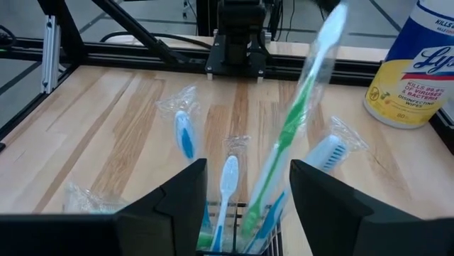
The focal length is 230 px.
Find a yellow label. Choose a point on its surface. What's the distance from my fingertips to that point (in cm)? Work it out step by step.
Where the fingertips would meet: pixel (249, 168), depth ≈ 10.9 cm
Yellow label: pixel (406, 98), depth ≈ 36.4 cm
Forward = object depth − fingertip depth = 36.4 − 10.9 = 25.5 cm
Right of the fingertips ≈ 27.5 cm
Down from the fingertips ≈ -6.7 cm
Straight-line distance = √(forward² + right² + down²) = √(25.5² + 27.5² + (-6.7)²) = 38.1 cm
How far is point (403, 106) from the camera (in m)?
0.373
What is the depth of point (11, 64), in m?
0.515
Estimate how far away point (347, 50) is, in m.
0.600
